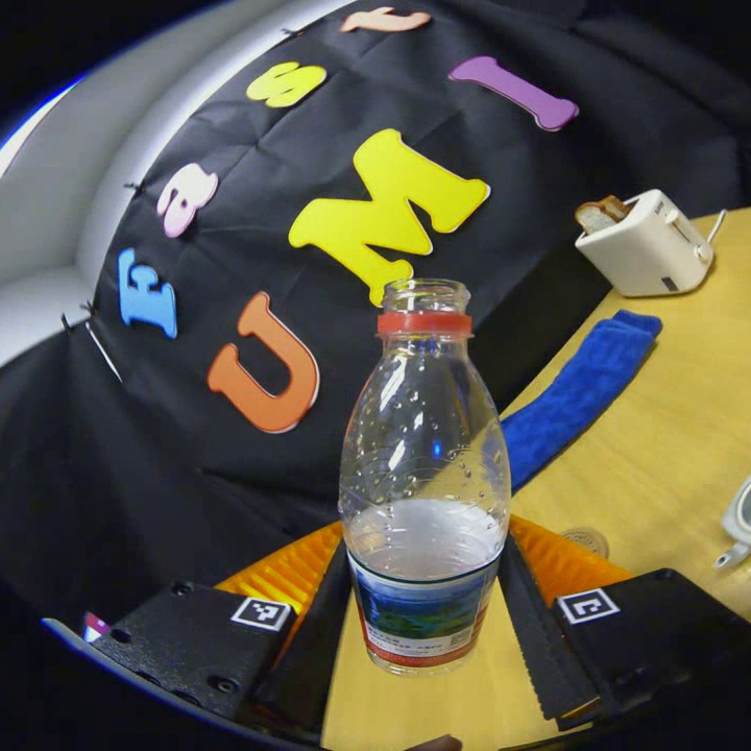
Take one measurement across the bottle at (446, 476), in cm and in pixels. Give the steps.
Actual size ≈ 5.5 cm
Endpoints: (340, 476), (509, 476)
Apparent size = 509 - 340 = 169 px
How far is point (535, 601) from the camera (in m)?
0.073
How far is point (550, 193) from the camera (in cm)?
50.8
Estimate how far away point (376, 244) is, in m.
0.562
